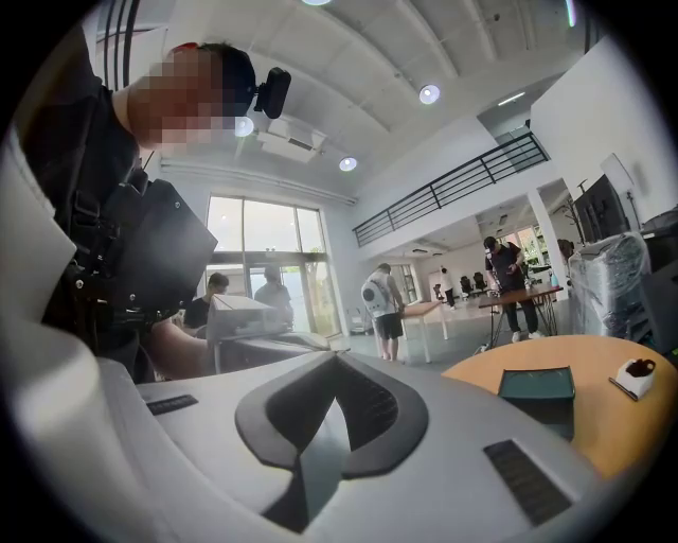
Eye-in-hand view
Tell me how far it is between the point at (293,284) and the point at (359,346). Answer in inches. ~106.7 inches
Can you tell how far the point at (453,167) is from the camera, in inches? ~142.5 inches
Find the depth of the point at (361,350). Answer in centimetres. ~370.0 centimetres
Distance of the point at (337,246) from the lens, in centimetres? ~608.2 centimetres
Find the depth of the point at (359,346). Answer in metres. ~4.073 metres
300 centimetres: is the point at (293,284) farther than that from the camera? yes
